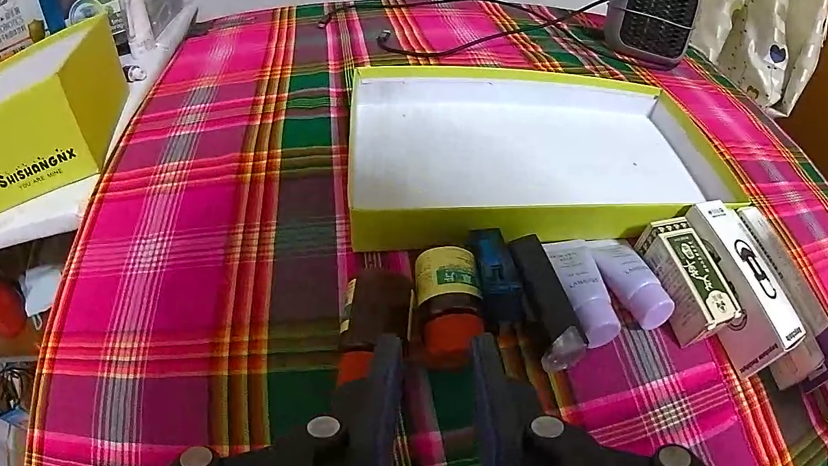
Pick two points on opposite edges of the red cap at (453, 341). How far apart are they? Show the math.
Actual size ≈ 2.5 cm
Opposite edges: (453, 313), (453, 368)
Size in pixels = 368 - 313 = 55 px
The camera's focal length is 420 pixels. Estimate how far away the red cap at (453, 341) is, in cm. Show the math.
Distance from the camera = focal length × actual size / size in pixels = 420 × 2.5 / 55 = 19.1 cm
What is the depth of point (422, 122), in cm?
30.9
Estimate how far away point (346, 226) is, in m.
0.244
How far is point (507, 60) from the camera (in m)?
0.402
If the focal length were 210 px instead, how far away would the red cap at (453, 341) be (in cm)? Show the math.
Distance from the camera = focal length × actual size / size in pixels = 210 × 2.5 / 55 = 9.5 cm
